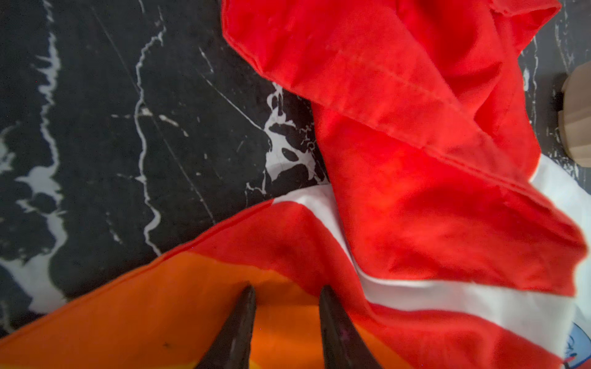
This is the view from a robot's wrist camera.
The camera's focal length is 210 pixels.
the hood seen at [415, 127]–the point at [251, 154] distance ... 2.7 inches.
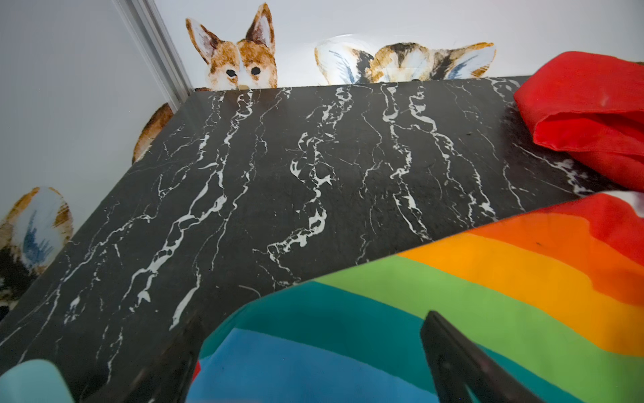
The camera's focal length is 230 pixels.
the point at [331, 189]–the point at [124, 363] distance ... 7.9 inches.
